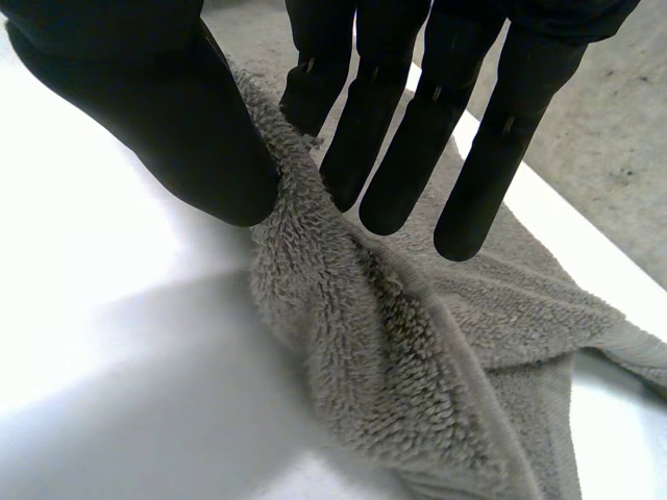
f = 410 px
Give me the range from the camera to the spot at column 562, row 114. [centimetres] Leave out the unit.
58.8
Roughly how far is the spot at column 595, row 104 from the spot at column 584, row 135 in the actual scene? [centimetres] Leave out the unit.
4.2
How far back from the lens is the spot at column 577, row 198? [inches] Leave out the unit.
23.3
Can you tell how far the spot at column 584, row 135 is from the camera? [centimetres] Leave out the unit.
57.4
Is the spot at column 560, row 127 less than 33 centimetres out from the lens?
no
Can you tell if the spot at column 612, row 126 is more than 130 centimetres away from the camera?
no
